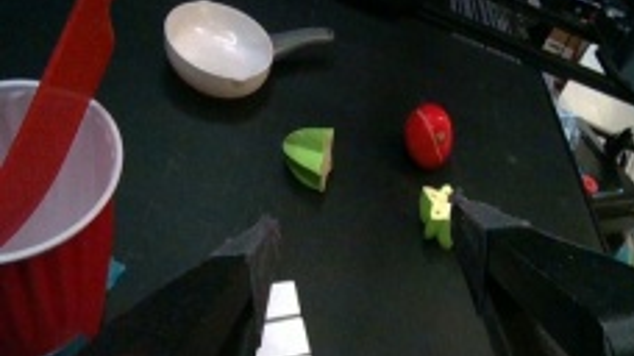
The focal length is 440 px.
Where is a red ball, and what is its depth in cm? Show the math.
Position in the image: (429, 129)
Endpoints: (404, 136), (451, 136)
Span in the image = 451 - 404 = 47 px
True span ≈ 5.3 cm
Distance = focal length × true span / span in the image = 440 × 5.3 / 47 = 49.6 cm
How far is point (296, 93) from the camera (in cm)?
53.2
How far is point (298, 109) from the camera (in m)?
0.515
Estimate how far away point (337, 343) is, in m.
0.356
